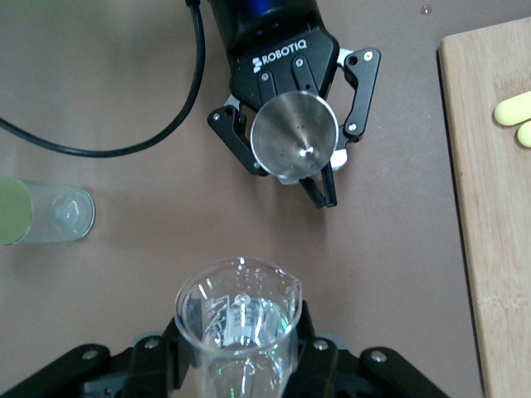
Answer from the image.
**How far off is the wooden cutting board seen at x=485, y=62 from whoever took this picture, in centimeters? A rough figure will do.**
28 cm, roughly.

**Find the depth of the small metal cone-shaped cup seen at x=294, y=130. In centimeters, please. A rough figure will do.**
19 cm or so.

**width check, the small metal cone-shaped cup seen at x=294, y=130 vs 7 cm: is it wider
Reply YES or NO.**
NO

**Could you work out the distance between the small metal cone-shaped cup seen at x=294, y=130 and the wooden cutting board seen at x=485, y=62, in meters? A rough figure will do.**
Roughly 0.21 m in a straight line.

